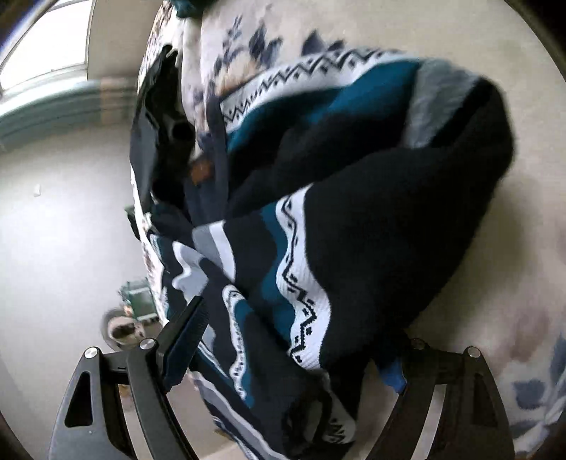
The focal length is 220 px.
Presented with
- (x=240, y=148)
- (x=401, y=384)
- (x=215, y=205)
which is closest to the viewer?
(x=401, y=384)

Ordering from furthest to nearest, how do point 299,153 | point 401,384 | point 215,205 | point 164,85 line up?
point 164,85, point 215,205, point 299,153, point 401,384

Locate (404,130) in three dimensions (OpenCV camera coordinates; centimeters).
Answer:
(4.6, -4.1, 6.4)

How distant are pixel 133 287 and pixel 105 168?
131.2 centimetres

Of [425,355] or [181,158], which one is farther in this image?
[181,158]

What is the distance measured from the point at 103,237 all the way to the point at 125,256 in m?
0.311

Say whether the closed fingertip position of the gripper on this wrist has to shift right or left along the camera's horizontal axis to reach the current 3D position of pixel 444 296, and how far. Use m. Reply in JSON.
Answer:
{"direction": "right", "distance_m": 0.062}

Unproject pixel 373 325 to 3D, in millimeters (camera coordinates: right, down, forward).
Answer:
(31, 28, 63)

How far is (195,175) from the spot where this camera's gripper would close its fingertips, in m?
0.178

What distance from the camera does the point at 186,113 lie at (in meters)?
0.226

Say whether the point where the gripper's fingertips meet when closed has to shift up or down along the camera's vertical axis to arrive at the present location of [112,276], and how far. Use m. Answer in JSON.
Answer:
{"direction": "down", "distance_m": 0.331}

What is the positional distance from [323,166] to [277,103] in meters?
0.048

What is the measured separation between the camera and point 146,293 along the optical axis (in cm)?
174.2

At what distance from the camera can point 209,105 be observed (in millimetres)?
169

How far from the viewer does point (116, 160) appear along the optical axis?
5.746ft

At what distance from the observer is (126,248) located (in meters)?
1.850

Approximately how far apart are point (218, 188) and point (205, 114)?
8.4 centimetres

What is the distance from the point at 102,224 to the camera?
1.663 meters

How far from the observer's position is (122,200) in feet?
6.003

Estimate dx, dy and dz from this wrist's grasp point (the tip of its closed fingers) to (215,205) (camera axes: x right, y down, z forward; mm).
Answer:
(-60, -68, 61)

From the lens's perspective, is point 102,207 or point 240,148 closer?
point 240,148

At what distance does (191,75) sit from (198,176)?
0.142 metres

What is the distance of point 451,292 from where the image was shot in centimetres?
6.2

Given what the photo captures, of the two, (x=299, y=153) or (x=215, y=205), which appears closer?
(x=299, y=153)

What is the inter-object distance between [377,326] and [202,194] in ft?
0.671

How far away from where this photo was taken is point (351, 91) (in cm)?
6.8

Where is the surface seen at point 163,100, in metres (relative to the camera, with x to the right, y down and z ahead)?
(-0.169, -0.203, 0.233)
